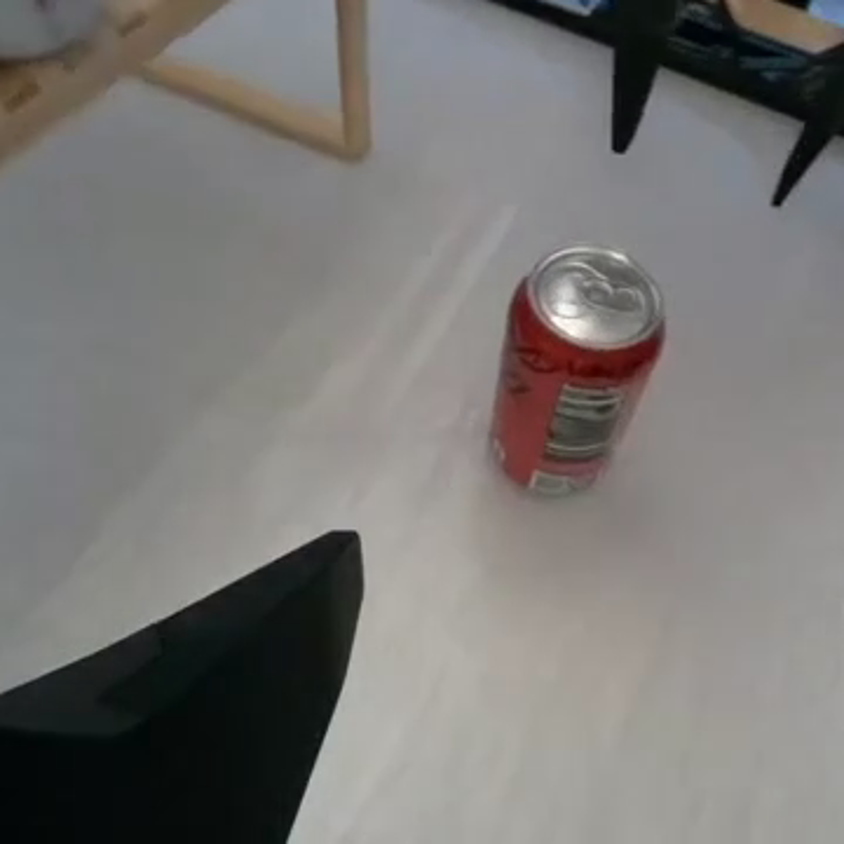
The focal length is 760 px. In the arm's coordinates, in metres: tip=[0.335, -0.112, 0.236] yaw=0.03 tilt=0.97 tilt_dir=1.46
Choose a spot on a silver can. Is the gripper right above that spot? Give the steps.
Silver can: pixel (1, 36)
Going straight down, the gripper lands at: (442, 811)
Offset right in the image: about -0.169 m
Offset up in the image: about 0.189 m
Image right, in the arm's axes = (cos(yaw), sin(yaw)) = (cos(0.03), sin(0.03)) = (1.000, 0.030)
Image up, in the arm's axes = (-sin(yaw), cos(yaw)) = (-0.030, 1.000)
Move = offset right * image right + offset up * image up = -0.169 * (1.000, 0.030) + 0.189 * (-0.030, 1.000) = (-0.175, 0.184) m
Goal = tip + move = (0.335, -0.112) + (-0.175, 0.184) = (0.160, 0.072) m
Distance to move = sqrt((-0.175)^2 + 0.184^2) = 0.254 m
Lined up (within 0.02 m)? 0.254 >= 0.02, so no
